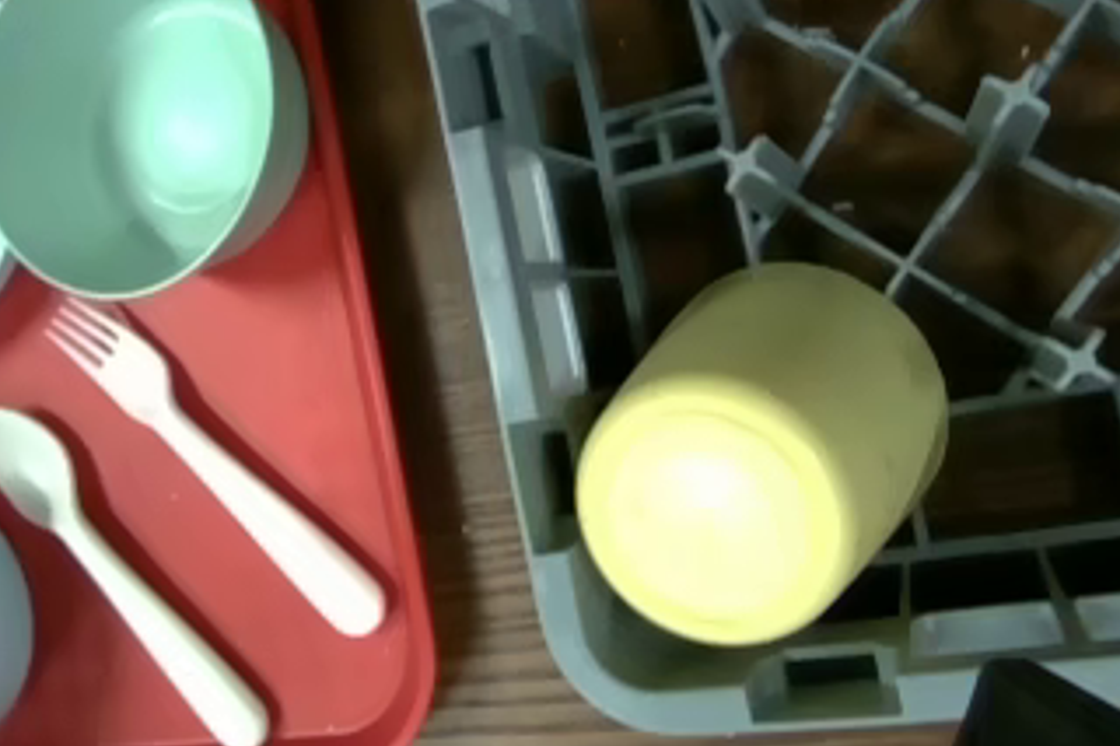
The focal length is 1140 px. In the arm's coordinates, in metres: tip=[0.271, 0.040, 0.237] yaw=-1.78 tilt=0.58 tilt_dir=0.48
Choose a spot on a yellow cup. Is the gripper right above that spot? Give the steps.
Yellow cup: pixel (764, 450)
Where the gripper would land: (697, 480)
Offset right in the image: about 0.013 m
Offset up in the image: about 0.007 m
Image right, in the arm's axes = (cos(yaw), sin(yaw)) = (cos(-1.78), sin(-1.78)) = (-0.208, -0.978)
Image up, in the arm's axes = (-sin(yaw), cos(yaw)) = (0.978, -0.208)
Move = offset right * image right + offset up * image up = 0.013 * (-0.208, -0.978) + 0.007 * (0.978, -0.208) = (0.004, -0.014) m
Target = tip + move = (0.271, 0.040) + (0.004, -0.014) = (0.275, 0.026) m
Length of the move = sqrt(0.004^2 + (-0.014)^2) = 0.015 m
Lined up (within 0.02 m)? 0.015 < 0.02, so yes
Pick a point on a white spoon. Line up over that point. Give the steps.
White spoon: pixel (26, 457)
Where the gripper would land: (697, 480)
Offset right in the image: about -0.262 m
Offset up in the image: about -0.022 m (measured parallel to the ground, though from here the point appears above the landing spot)
Image right, in the arm's axes = (cos(yaw), sin(yaw)) = (cos(-1.78), sin(-1.78)) = (-0.208, -0.978)
Image up, in the arm's axes = (-sin(yaw), cos(yaw)) = (0.978, -0.208)
Move = offset right * image right + offset up * image up = -0.262 * (-0.208, -0.978) + (-0.022) * (0.978, -0.208) = (0.033, 0.261) m
Target = tip + move = (0.271, 0.040) + (0.033, 0.261) = (0.304, 0.301) m
Length of the move = sqrt(0.033^2 + 0.261^2) = 0.263 m
Lined up before the move (within 0.02 m)? 0.263 >= 0.02, so no
